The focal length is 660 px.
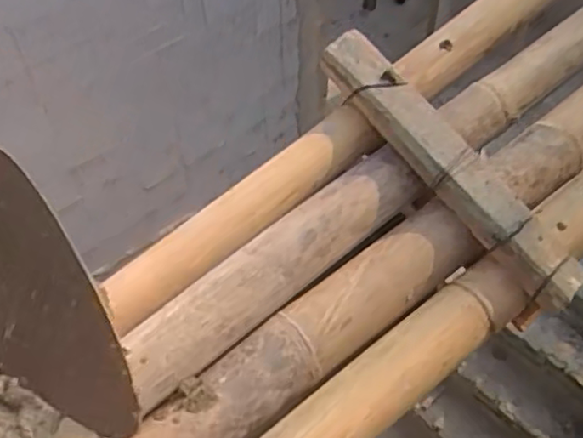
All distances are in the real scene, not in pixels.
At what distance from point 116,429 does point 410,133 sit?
1.965 feet

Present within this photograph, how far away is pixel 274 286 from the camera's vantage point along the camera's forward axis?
712 mm

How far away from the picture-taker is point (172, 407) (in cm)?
66.6

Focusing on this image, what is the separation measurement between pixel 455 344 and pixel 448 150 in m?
0.221

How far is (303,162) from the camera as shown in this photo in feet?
2.579

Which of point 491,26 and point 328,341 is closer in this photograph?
point 328,341

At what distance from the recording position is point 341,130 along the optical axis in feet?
2.648

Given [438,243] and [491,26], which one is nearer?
[438,243]

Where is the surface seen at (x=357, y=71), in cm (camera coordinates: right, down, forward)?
(7.9, -17.8, 79.6)

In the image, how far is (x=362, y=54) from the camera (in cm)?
79.8

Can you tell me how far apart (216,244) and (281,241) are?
2.85 inches

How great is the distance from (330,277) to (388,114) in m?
0.204

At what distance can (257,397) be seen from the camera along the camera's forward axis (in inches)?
26.31

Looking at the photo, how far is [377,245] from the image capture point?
75.5 centimetres

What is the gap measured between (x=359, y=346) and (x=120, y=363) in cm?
51.6

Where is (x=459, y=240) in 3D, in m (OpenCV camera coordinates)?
(0.193, 0.024, 0.755)

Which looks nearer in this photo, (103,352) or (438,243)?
(103,352)

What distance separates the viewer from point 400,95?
0.783 meters

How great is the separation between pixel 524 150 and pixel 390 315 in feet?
0.912

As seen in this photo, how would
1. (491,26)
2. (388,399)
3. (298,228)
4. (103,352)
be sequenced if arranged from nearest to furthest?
1. (103,352)
2. (388,399)
3. (298,228)
4. (491,26)

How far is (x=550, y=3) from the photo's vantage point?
928 mm

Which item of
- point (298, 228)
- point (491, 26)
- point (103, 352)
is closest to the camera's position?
point (103, 352)

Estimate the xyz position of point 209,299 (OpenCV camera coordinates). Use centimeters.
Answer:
(-8.5, 8.4, 68.5)
